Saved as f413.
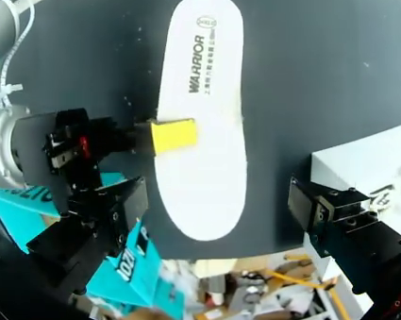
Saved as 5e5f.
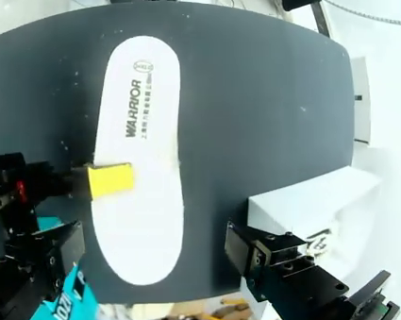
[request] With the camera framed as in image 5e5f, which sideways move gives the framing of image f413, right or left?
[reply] Left
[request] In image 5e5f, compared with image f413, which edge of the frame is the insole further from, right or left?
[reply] Right
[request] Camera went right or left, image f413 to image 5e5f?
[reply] Right
